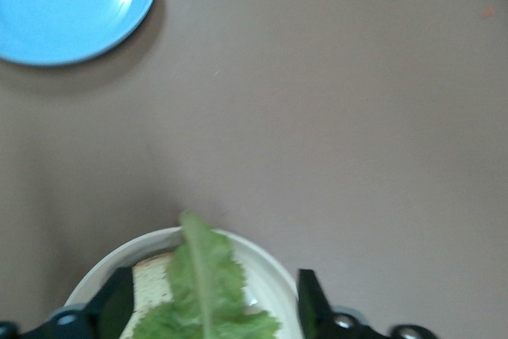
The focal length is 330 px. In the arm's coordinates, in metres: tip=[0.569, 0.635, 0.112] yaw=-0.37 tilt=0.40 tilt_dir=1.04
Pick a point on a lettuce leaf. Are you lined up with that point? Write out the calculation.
Lettuce leaf: at (200, 329)
Where the gripper would land: (217, 273)
Gap right in the image ≈ -0.012 m
Gap up in the image ≈ -0.038 m
Image right, in the arm's axes = (cos(yaw), sin(yaw)) = (cos(-0.37), sin(-0.37)) = (0.932, -0.362)
Image up, in the arm's axes = (-sin(yaw), cos(yaw)) = (0.362, 0.932)
Move = gap right × image right + gap up × image up = -0.012 × (0.932, -0.362) + (-0.038) × (0.362, 0.932) = (-0.025, -0.031) m
Target = tip + move = (0.569, 0.635) + (-0.025, -0.031) = (0.544, 0.604) m
Distance to move = √((-0.025)² + (-0.031)²) = 0.040 m
Lined up (within 0.02 m)? 0.040 ≥ 0.02, so no
